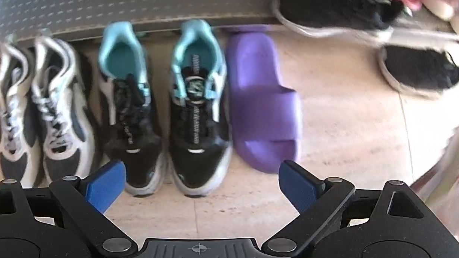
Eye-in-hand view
A gripper closing on the purple slide needs an opening of about one hundred nine millimetres.
The Euclidean distance from the white-and-black sneaker at 60,83 to the purple slide at 266,119 measures three hundred millimetres.
